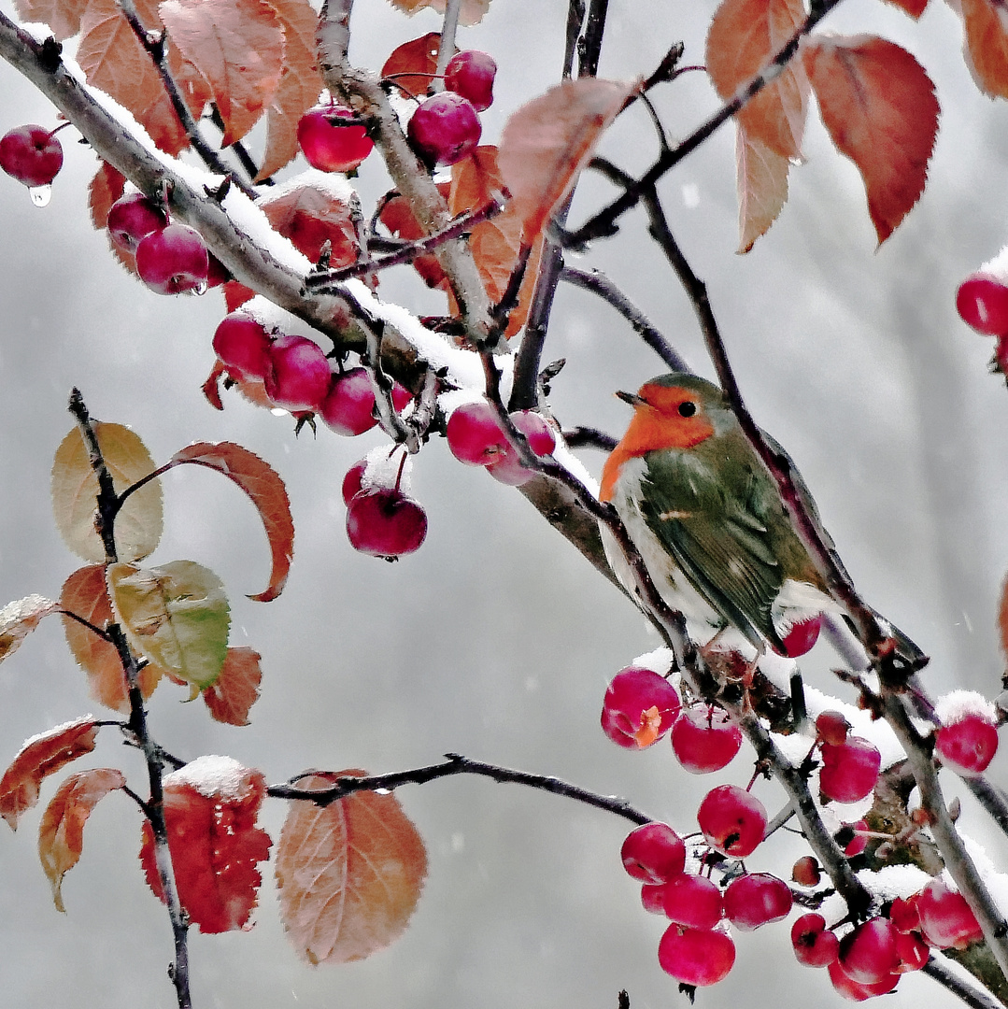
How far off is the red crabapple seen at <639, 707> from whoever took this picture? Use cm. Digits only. 44.5
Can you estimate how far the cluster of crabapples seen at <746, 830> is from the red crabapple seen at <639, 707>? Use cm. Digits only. 4.7
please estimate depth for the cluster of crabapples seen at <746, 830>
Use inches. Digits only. 17.1
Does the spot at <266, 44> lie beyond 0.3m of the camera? Yes.
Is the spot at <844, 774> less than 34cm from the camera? No.
